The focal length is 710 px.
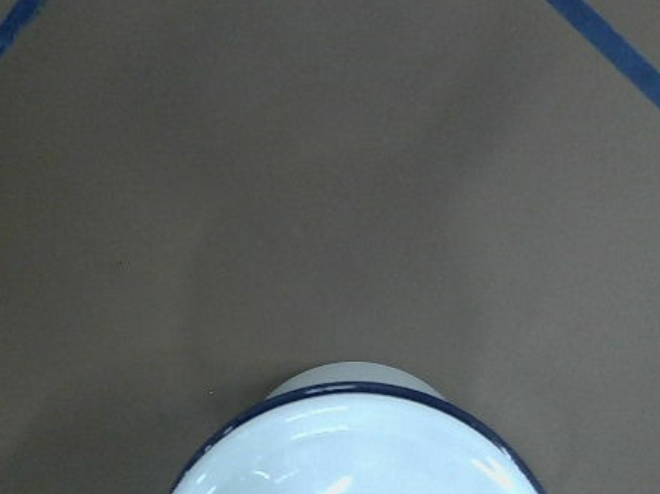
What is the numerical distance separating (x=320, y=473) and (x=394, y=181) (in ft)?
0.452

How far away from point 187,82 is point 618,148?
16.9 cm

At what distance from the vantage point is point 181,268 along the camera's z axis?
28.1 centimetres

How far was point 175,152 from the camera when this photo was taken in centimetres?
28.3

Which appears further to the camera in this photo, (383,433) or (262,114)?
(262,114)

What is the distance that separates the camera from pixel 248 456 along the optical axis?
17.3cm

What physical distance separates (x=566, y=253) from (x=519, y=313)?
0.097ft

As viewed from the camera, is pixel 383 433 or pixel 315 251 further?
pixel 315 251

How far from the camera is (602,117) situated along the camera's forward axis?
0.276 metres

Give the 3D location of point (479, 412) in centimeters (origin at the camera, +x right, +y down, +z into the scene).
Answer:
(5.9, 6.5, 27.6)

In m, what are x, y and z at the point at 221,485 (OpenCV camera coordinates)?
(-0.027, 0.060, 0.173)

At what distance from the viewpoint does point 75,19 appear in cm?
28.6

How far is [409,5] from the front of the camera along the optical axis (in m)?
0.280

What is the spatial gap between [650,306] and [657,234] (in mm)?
28

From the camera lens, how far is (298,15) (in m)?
0.282

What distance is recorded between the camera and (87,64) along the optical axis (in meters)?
0.285

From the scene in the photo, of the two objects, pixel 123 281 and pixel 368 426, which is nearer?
pixel 368 426

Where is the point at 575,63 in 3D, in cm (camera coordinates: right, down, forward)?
(9.4, -7.0, 27.7)

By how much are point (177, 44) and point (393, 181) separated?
0.101 metres

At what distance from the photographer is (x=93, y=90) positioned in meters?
0.285
